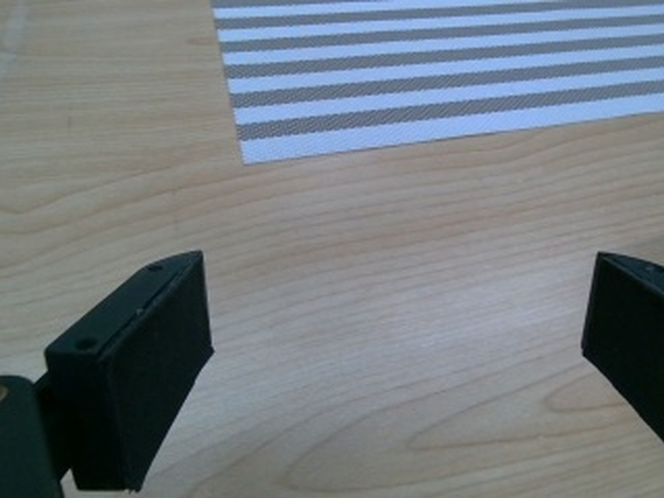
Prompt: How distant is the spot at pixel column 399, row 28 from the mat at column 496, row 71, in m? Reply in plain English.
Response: The distance is about 0.065 m.

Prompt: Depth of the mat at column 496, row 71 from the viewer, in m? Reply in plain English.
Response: 0.252 m, roughly.

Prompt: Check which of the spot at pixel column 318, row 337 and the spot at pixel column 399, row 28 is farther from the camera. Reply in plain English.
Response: Farther: the spot at pixel column 399, row 28

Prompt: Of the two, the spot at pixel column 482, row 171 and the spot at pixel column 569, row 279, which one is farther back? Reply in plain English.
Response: The spot at pixel column 482, row 171, by depth.

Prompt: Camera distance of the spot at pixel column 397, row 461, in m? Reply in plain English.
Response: 0.137 m or so.

